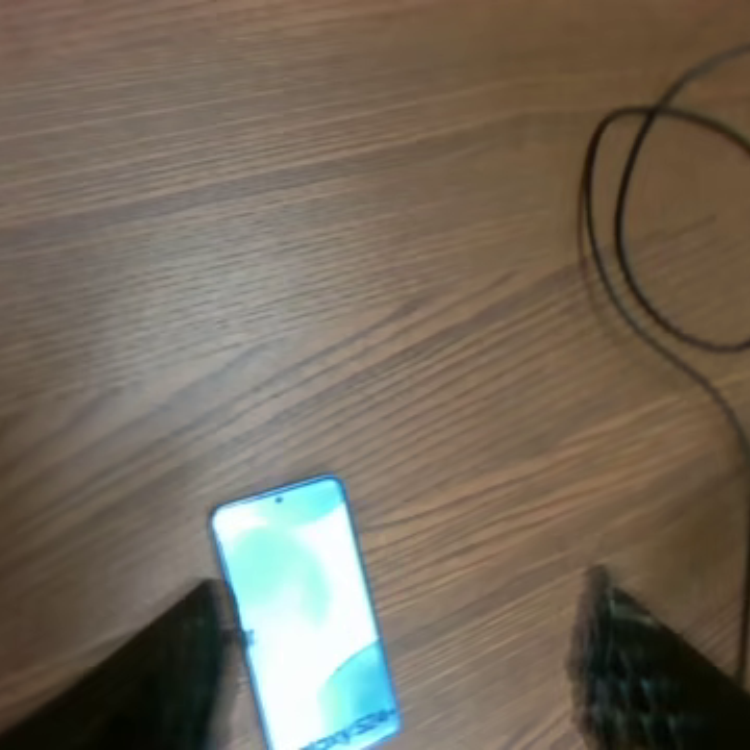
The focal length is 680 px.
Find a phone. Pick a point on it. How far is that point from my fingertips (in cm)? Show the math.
Where the fingertips would meet: at (412, 615), depth ≈ 9.5 cm
Phone: at (284, 534), depth ≈ 37.5 cm
Forward = object depth − fingertip depth = 37.5 − 9.5 = 28.0 cm
Right of the fingertips ≈ -7.4 cm
Down from the fingertips ≈ 5.4 cm
Distance = √(forward² + right² + down²) = √(28.0² + (-7.4)² + 5.4²) = 29.5 cm
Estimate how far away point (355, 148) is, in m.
0.414
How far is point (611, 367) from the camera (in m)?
0.482
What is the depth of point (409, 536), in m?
0.413
